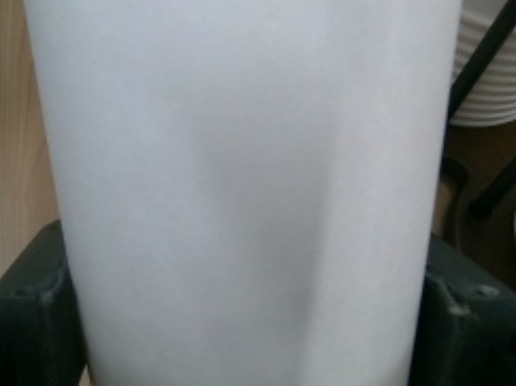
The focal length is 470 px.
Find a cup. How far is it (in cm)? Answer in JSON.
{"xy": [231, 222], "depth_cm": 5.6}
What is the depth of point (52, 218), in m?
0.20
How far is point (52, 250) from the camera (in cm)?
8.2
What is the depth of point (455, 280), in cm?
7.3
